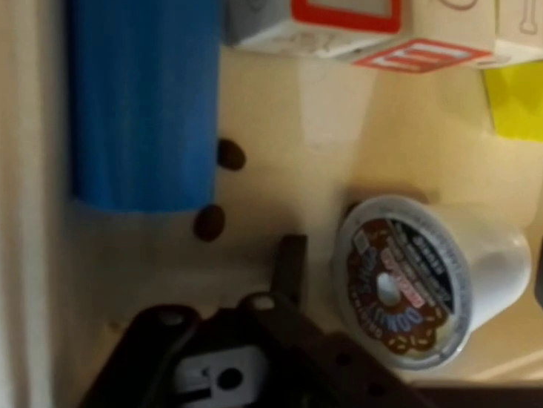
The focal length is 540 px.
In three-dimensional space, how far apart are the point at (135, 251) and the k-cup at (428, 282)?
0.074 meters

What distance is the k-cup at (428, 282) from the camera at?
0.135 meters

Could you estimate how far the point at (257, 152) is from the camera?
0.151 meters

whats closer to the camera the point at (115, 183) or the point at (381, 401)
the point at (381, 401)

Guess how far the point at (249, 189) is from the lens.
0.152 meters

